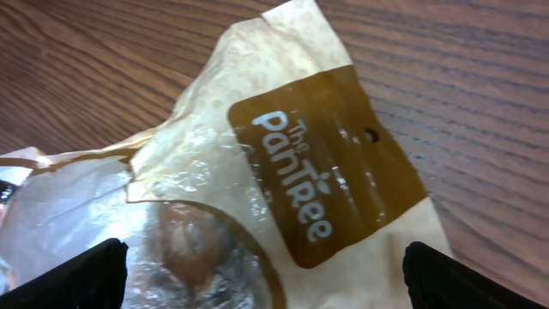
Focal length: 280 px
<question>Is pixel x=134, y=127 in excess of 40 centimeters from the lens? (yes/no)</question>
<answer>no</answer>
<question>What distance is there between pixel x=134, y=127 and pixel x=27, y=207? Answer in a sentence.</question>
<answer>Measured point to point, pixel x=134, y=127 and pixel x=27, y=207 are 6.2 centimeters apart.</answer>
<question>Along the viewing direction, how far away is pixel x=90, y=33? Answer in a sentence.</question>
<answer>Pixel x=90, y=33 lies at roughly 17.3 centimeters from the camera.</answer>
